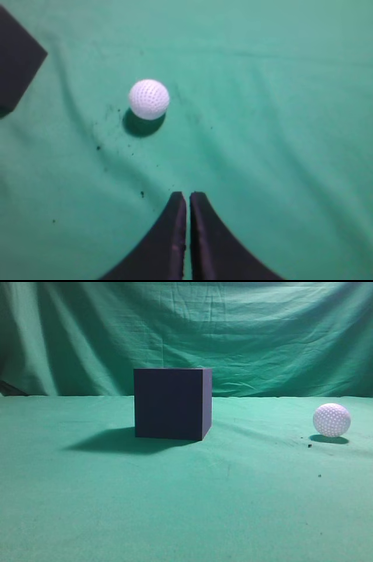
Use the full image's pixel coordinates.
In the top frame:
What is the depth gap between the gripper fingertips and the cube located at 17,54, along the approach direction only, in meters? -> Looks like 0.214 meters.
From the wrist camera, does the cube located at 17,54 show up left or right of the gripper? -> Left, judging by the image.
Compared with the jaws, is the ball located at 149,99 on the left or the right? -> Left, judging by the image.
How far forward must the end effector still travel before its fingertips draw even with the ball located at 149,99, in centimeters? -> The ball located at 149,99: 15.7 centimeters.
